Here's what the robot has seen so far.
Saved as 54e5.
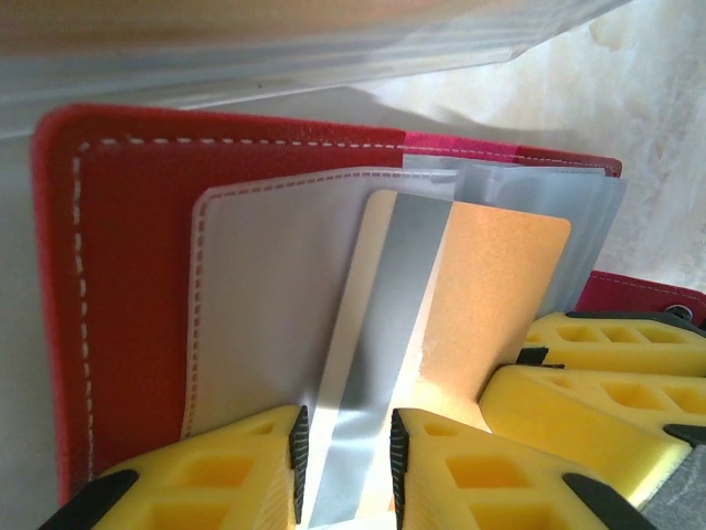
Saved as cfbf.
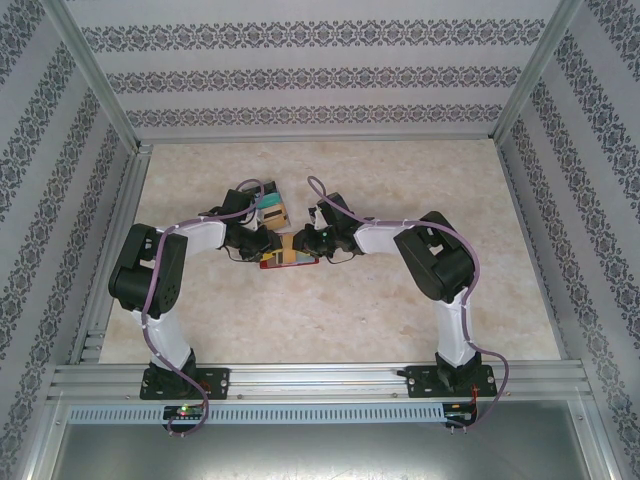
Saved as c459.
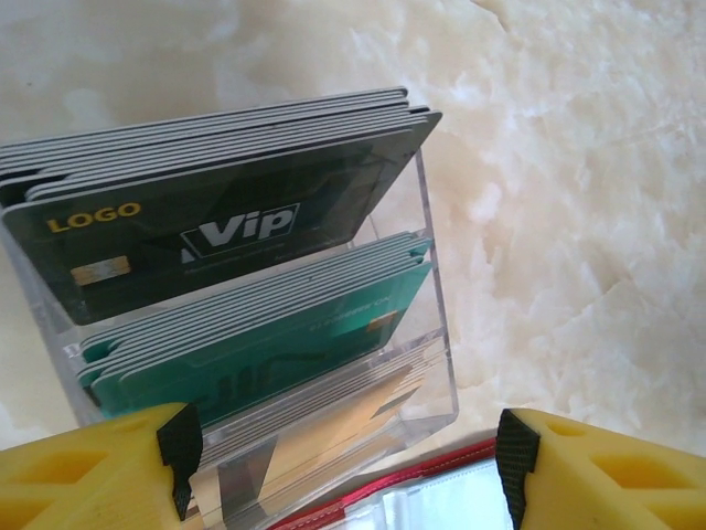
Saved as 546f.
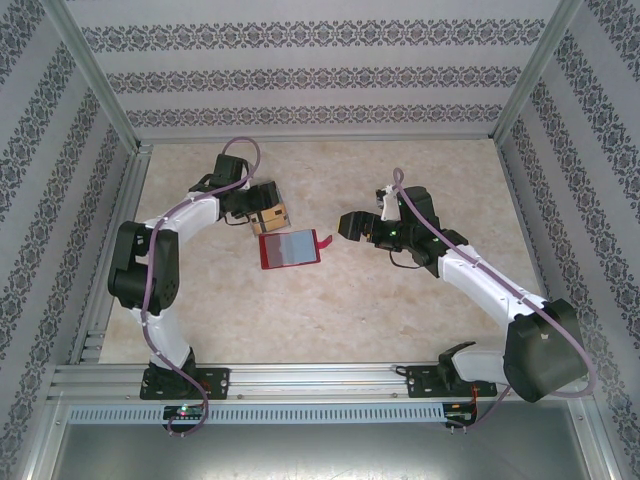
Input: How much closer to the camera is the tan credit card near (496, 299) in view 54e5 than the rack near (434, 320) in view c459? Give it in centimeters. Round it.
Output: 10 cm
